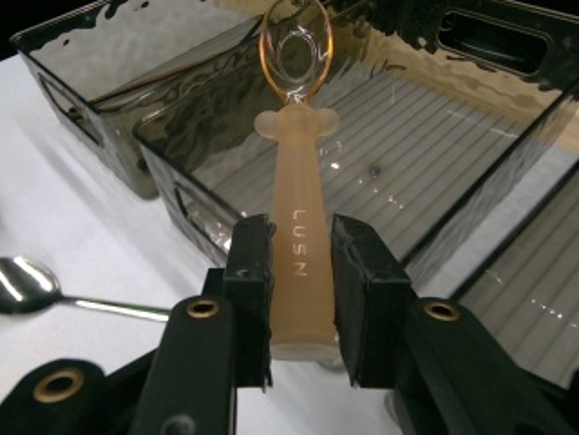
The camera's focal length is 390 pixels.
| farther of the spot at (136, 104) and the spot at (337, 91) | The spot at (337, 91) |
